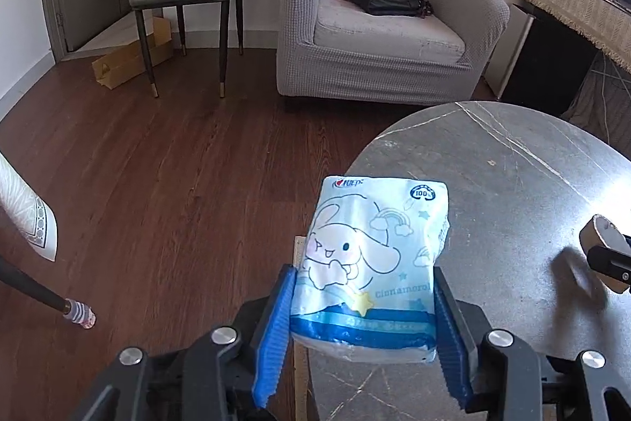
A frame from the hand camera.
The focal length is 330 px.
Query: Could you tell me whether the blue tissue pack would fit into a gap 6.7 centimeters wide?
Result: yep
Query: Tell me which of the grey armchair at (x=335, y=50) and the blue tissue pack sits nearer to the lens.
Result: blue tissue pack
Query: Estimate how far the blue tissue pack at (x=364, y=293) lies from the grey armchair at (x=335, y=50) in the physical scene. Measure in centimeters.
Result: 90.9
